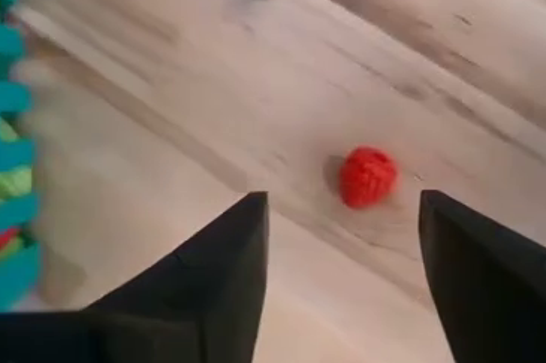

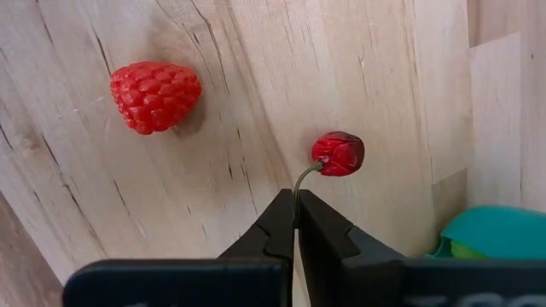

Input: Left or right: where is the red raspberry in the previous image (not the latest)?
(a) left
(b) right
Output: (b)
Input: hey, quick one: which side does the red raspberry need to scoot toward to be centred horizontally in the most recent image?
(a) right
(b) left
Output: (a)
